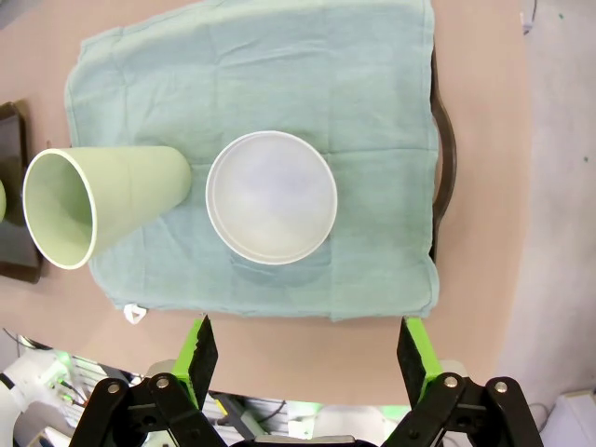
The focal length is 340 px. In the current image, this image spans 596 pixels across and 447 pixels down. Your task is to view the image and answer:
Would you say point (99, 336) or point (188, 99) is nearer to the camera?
point (188, 99)

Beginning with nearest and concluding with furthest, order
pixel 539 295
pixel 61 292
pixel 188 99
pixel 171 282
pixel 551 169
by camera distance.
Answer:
pixel 188 99, pixel 171 282, pixel 61 292, pixel 551 169, pixel 539 295

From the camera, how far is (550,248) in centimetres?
113.1

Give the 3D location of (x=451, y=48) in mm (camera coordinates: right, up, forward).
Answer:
(144, 172, 267)

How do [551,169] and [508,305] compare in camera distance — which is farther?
[551,169]

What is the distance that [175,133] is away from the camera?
327 mm

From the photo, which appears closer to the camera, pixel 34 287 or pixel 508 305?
pixel 508 305

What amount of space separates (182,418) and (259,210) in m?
0.254

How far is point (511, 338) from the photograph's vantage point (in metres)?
1.273

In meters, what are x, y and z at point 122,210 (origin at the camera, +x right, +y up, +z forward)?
(-0.126, 0.014, 0.220)

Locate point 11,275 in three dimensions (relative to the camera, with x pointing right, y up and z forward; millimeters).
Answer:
(-501, -77, 434)

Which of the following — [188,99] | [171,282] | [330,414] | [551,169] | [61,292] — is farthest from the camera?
[551,169]

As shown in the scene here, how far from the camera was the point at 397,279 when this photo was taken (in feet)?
1.051

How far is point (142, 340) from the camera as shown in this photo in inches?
16.99

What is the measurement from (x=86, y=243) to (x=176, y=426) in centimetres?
21.9

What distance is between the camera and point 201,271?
0.361 meters

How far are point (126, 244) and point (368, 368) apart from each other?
326 mm

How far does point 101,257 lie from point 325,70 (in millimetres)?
336

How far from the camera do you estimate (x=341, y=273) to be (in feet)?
1.093

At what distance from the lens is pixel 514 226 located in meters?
0.303

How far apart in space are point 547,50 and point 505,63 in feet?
3.671

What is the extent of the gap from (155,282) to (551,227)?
55.22 inches

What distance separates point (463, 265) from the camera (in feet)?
1.065
